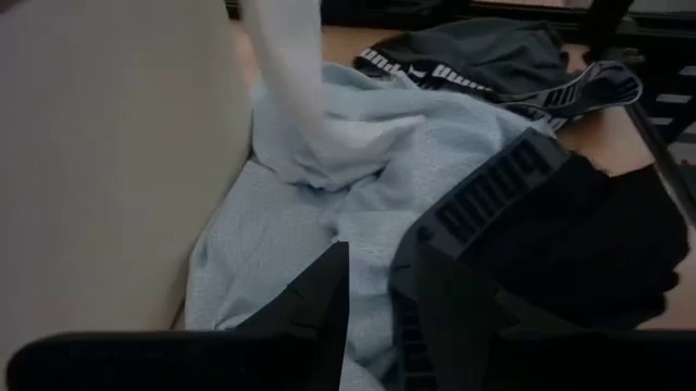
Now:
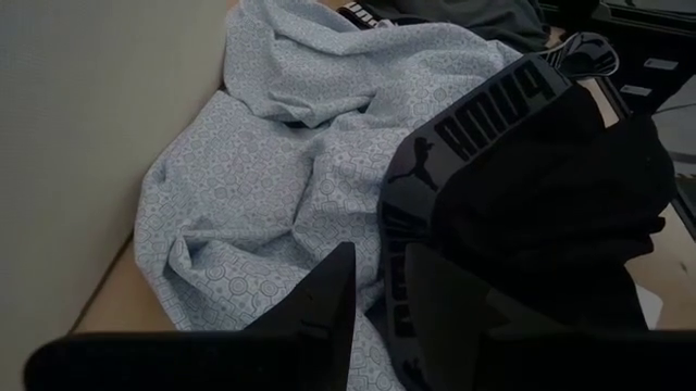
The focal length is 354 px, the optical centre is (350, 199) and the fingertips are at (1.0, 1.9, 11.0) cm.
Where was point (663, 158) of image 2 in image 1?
[674, 214]
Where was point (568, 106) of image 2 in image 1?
[564, 182]
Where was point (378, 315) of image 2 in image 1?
[391, 380]
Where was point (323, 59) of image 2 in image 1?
[340, 127]
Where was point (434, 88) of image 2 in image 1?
[437, 168]
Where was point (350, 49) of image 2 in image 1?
[364, 116]
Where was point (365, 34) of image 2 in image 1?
[378, 100]
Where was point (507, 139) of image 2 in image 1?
[505, 215]
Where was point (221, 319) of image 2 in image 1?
out of view
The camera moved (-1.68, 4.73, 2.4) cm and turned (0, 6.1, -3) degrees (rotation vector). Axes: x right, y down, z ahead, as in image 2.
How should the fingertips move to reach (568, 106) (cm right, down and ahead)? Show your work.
Match in image 1: (564, 182)
Lens distortion: small
With the camera's turn undone = (564, 182) rotated by (0, -6.1, 3) degrees = (516, 193)
Disparity in y = 193 - 106 = 87 px
Pixels from centre = 193 - 199 = -6 px
Depth = (focal length * move down - pixels from centre * move ahead) / disparity = (354 * 4.73 - (-6) * 2.4) / 87 = (1674.42 - (-14.4)) / 87 = 1688.82 / 87 = 19.4 cm
Right of the camera = (x - centre x) * depth / focal length = (568 - 350) * 19.4 / 354 = 11.9 cm
Down from the camera = (y - centre y) * depth / focal length = (106 - 199) * 19.4 / 354 = -5.1 cm
From the fingertips = (right, down, depth) - fingertips = (11.9, -5.1, 19.4) - (1.0, 1.9, 11.0) = (10.9, -7.0, 8.4) cm
Is that point where the fingertips would close? no
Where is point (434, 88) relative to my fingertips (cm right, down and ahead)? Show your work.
Match in image 1: (437, 168)
Lens distortion: small
With the camera's turn undone = (437, 168) rotated by (0, -6.1, 3) degrees = (399, 172)
Disparity in y = 172 - 88 = 84 px
Pixels from centre = 172 - 199 = -27 px
Depth = (focal length * move down - pixels from centre * move ahead) / disparity = (354 * 4.73 - (-27) * 2.4) / 84 = (1674.42 - (-64.8)) / 84 = 1739.22 / 84 = 20.7 cm
Right of the camera = (x - centre x) * depth / focal length = (434 - 350) * 20.7 / 354 = 4.9 cm
Down from the camera = (y - centre y) * depth / focal length = (88 - 199) * 20.7 / 354 = -6.5 cm
From the fingertips = (right, down, depth) - fingertips = (4.9, -6.5, 20.7) - (1.0, 1.9, 11.0) = (3.9, -8.4, 9.7) cm
Is that point where the fingertips would close? no
